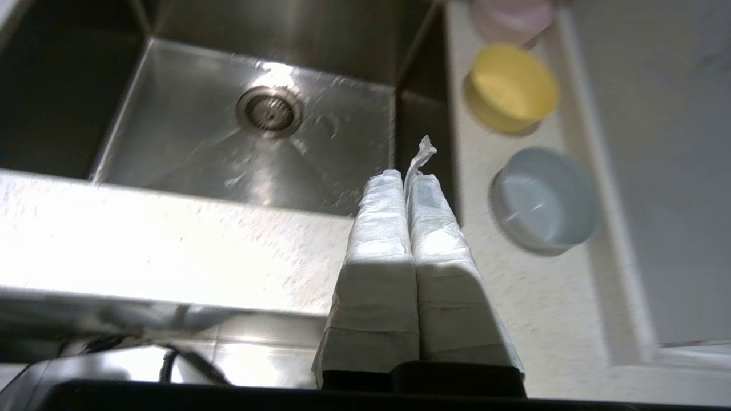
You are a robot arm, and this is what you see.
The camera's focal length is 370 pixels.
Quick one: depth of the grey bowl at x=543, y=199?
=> About 42.8 cm.
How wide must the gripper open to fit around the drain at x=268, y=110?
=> About 11.3 cm.
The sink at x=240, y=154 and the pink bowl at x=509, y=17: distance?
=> About 46.8 cm.
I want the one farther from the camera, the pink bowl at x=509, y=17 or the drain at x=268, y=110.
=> The drain.
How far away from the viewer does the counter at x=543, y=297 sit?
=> About 38.1 cm.
